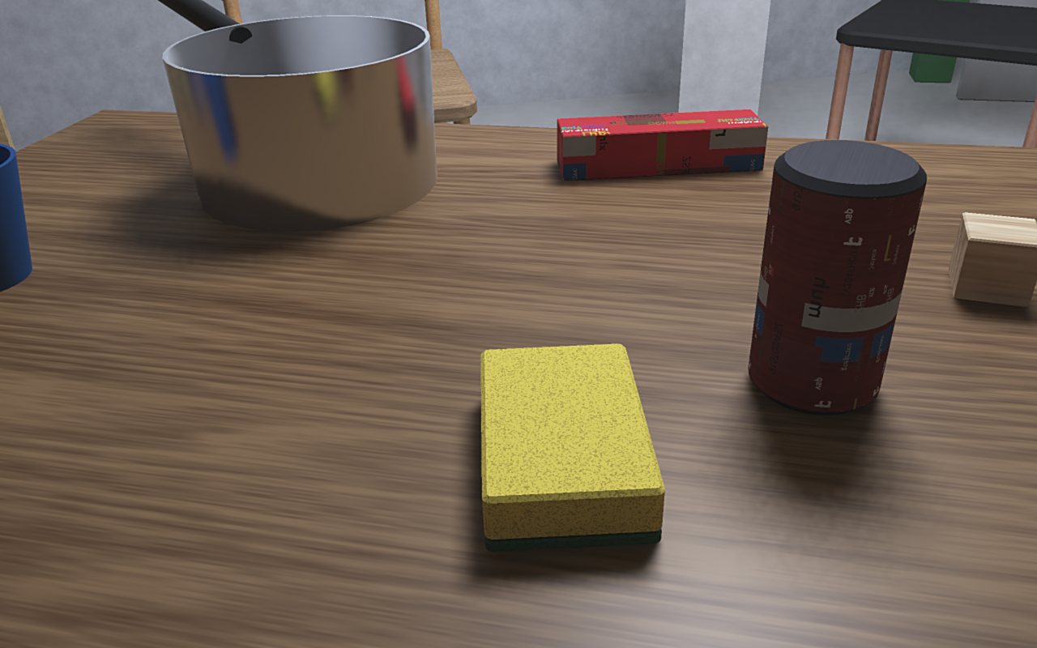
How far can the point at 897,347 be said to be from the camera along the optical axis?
48.4 centimetres

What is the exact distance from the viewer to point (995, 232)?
1.683ft

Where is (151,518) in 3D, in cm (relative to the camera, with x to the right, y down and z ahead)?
(-16.1, 8.6, 38.2)

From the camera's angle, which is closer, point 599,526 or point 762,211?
point 599,526

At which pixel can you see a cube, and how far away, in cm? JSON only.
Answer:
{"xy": [995, 260], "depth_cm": 50.8}

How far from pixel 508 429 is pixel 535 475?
0.109ft

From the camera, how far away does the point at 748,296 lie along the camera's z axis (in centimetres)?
53.8

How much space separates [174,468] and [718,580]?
25.3 centimetres

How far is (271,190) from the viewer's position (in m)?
0.625

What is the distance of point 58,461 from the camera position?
418mm

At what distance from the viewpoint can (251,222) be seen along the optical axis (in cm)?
64.5

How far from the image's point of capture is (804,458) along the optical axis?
1.326 ft

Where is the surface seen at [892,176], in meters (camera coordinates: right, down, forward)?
(0.162, -0.064, 0.377)

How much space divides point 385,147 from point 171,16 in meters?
2.380

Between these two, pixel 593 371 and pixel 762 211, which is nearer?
pixel 593 371

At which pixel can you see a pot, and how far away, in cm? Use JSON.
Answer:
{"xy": [304, 121], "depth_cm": 59.9}

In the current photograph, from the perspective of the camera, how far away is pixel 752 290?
0.545m

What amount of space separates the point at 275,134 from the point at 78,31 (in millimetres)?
2455

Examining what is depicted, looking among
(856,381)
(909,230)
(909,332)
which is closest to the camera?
(909,230)
